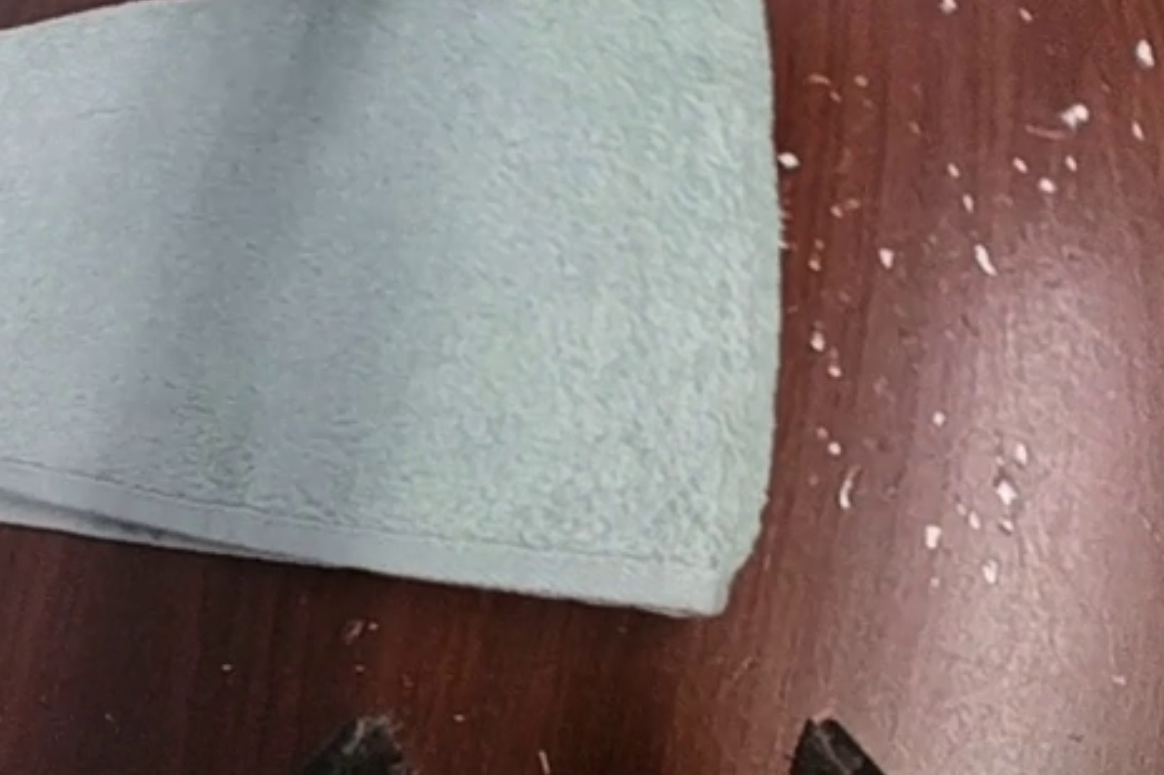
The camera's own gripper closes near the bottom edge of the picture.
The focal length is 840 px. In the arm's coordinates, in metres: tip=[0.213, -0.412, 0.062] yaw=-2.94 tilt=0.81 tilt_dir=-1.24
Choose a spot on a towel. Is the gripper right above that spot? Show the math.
Towel: at (352, 272)
Spot straight below the gripper: (624, 727)
Gap right in the image ≈ -0.049 m
Gap up in the image ≈ 0.083 m
Image right, in the arm's axes = (cos(yaw), sin(yaw)) = (cos(-2.94), sin(-2.94)) = (-0.980, -0.200)
Image up, in the arm's axes = (-sin(yaw), cos(yaw)) = (0.200, -0.980)
Move = gap right × image right + gap up × image up = -0.049 × (-0.980, -0.200) + 0.083 × (0.200, -0.980) = (0.065, -0.072) m
New position = tip + move = (0.213, -0.412) + (0.065, -0.072) = (0.278, -0.484) m
Distance to move = √(0.065² + (-0.072)²) = 0.097 m
Lined up (within 0.02 m)? 0.097 ≥ 0.02, so no
